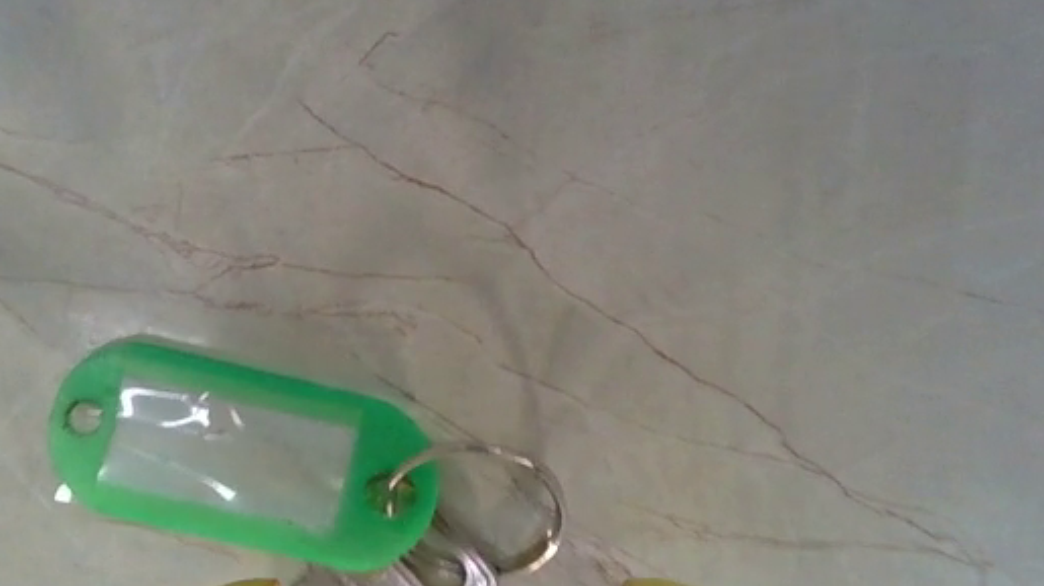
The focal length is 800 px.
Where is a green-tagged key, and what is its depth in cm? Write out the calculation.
Position in the image: (171, 438)
Opposite edges: (53, 407), (435, 508)
Size in the image = √((435 - 53)² + (508 - 407)²) = 395 px
Actual size ≈ 5.0 cm
Distance from the camera = focal length · actual size / size in the image = 800 · 5.0 / 395 = 10.1 cm
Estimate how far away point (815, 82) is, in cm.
8.6
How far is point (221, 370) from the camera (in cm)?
9.8
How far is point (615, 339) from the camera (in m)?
0.096
